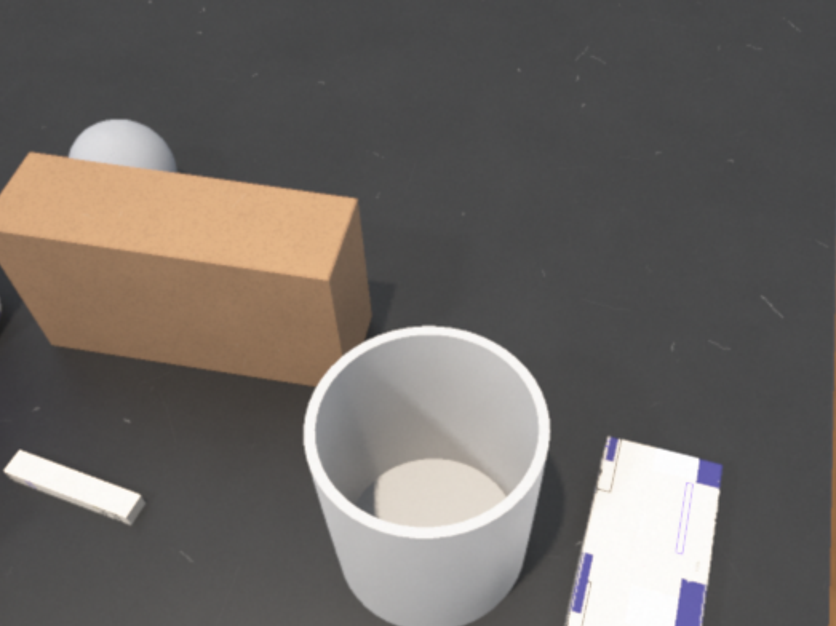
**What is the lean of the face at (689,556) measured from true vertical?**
90°

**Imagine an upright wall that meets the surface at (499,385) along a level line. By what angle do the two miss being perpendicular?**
90°

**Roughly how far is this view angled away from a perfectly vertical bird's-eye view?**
38°

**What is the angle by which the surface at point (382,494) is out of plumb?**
90°

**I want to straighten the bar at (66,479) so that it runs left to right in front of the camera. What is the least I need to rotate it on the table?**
23°

